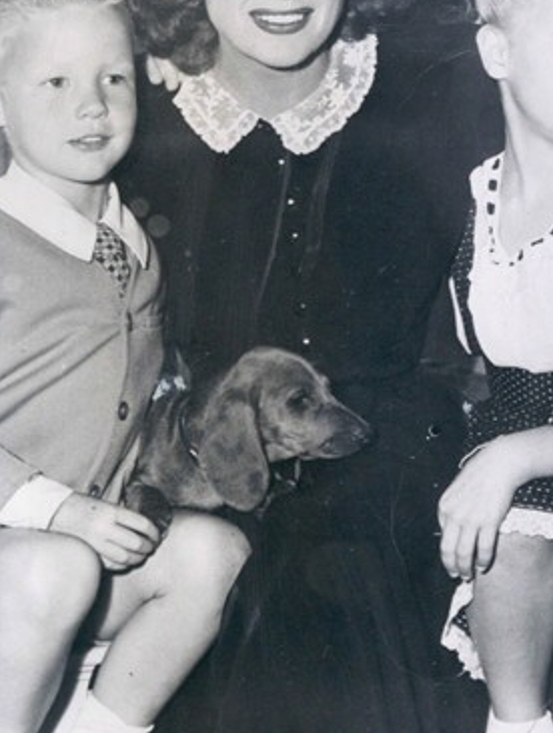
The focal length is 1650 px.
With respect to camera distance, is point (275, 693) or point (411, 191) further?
point (411, 191)

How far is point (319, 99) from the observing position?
1.60 metres

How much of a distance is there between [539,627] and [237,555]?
0.30 meters

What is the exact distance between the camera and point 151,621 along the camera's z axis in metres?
1.47

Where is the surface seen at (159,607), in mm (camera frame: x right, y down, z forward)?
(-105, 216, 1467)

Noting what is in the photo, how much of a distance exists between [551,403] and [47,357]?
1.53ft

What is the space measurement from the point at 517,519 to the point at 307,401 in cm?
22

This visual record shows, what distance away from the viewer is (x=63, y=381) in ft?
4.90

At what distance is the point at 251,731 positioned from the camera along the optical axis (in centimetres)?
137

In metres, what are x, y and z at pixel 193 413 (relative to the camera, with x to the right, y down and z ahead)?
(-0.08, 0.04, 1.51)

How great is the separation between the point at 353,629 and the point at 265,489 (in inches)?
6.2

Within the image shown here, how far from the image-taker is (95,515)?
1441mm

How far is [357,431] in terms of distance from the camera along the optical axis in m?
1.50

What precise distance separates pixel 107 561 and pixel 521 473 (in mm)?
377

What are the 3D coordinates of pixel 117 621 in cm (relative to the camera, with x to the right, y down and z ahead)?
(-15, 23, 150)

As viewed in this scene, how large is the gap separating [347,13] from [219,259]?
26 cm

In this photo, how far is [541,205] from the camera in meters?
1.57

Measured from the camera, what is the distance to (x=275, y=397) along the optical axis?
4.92ft

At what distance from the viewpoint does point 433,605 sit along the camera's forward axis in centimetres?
153
